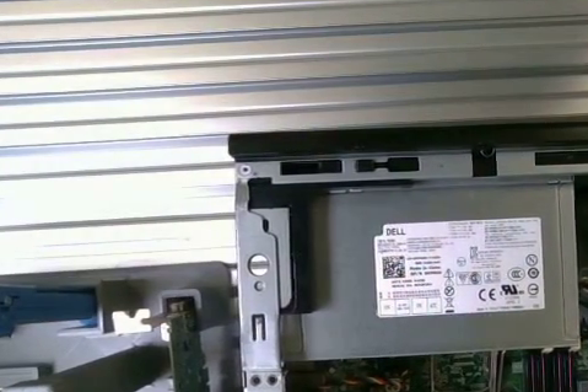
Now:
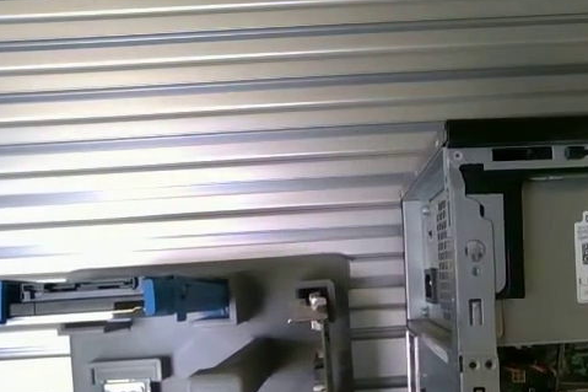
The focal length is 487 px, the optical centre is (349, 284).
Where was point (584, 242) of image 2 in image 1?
[385, 256]
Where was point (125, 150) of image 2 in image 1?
[6, 158]
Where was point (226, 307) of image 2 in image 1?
[94, 317]
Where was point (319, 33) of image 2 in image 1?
[199, 41]
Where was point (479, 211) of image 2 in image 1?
[262, 226]
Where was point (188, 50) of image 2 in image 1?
[68, 59]
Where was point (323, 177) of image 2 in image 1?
[203, 185]
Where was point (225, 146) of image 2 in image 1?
[106, 155]
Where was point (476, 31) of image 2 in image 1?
[357, 38]
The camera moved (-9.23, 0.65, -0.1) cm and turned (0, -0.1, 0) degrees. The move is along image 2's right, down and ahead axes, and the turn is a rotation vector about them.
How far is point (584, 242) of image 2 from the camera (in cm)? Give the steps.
In image 1: (385, 256)
Lens distortion: small
Corrected for the turn = (385, 256) rotated by (0, 0.1, 0) degrees = (386, 256)
Disparity in x = 386 - 584 = -198 px
Pixels from centre = 386 - 349 = 37 px
Depth = (focal length × move right - pixels from centre × move ahead) / disparity = (487 × (-9.23) - 37 × (-0.1)) / (-198) = (-4495.01 - (-3.7)) / (-198) = -4491.31 / (-198) = 22.7 cm
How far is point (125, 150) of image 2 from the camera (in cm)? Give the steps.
In image 1: (6, 158)
Lens distortion: small
Corrected for the turn = (6, 158) rotated by (0, 0.1, 0) degrees = (7, 158)
Disparity in x = 7 - 125 = -118 px
Pixels from centre = 7 - 349 = -342 px
Depth = (focal length × move right - pixels from centre × move ahead) / disparity = (487 × (-9.23) - (-342) × (-0.1)) / (-118) = (-4495.01 - 34.2) / (-118) = -4529.21 / (-118) = 38.4 cm
